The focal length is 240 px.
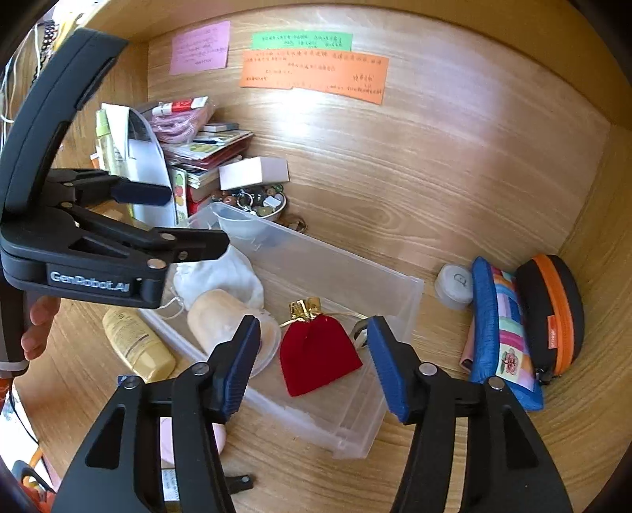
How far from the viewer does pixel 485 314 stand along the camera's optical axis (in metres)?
0.217

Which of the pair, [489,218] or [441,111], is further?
[489,218]

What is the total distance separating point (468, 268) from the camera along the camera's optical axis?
0.309 m

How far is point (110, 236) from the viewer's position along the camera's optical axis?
0.083m

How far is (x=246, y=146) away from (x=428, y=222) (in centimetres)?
28.9

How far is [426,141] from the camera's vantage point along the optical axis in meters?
0.244

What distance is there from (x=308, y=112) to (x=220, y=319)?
27.2cm

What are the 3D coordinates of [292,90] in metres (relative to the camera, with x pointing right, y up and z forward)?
(-0.027, 0.230, 0.267)

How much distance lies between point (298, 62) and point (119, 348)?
0.389 meters

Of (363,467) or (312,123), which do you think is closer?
(363,467)

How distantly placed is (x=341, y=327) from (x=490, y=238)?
0.241m

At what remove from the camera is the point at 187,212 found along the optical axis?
306mm

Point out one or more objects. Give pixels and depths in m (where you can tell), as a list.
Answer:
- yellow bottle (138,347): 0.176 m
- clear plastic bin (395,292)
- white cloth pouch (221,276): 0.237 m
- tan lidded jar (221,320): 0.175 m
- white round case (454,284): 0.289 m
- red velvet pouch (316,355): 0.209 m

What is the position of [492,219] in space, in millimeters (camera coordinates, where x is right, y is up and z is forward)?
(239, 58, 256)

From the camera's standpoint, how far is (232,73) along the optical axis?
272mm

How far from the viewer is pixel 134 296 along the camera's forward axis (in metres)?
0.083

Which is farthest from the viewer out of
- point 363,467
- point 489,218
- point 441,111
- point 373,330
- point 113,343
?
point 489,218

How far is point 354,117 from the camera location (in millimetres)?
262
